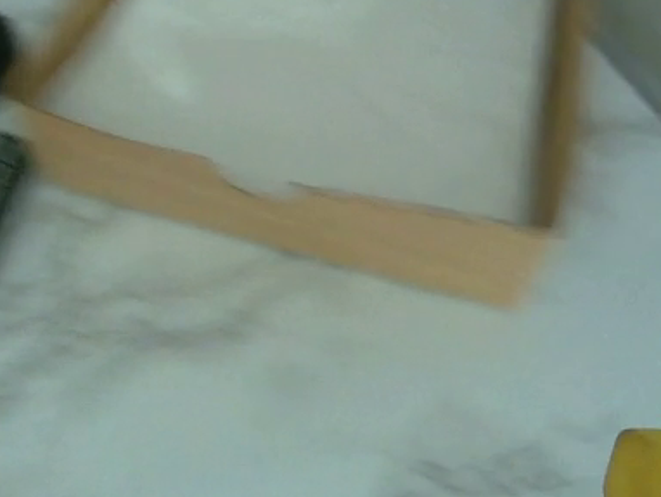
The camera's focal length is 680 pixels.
Okay, the spot at (641, 35) versus the spot at (220, 487): which one's closer to the camera? Tell me briefly. -> Closer: the spot at (220, 487)
depth from camera for the spot at (97, 28)
Tell me briefly. -> 11.9 inches, roughly.
i need the depth for the spot at (272, 75)
Tell me briefly. -> The depth is 11.9 inches.
Please tell me the depth of the spot at (319, 18) as seen from the camera. Tell me briefly. -> It's about 12.7 inches away.
what's the real distance the spot at (220, 487) to the spot at (272, 75)
Tell me briefly. -> Straight line: 6.8 inches.
Q: distance between the spot at (618, 246) and the spot at (206, 32)? Tell me briefly. -> The distance is about 8.1 inches.
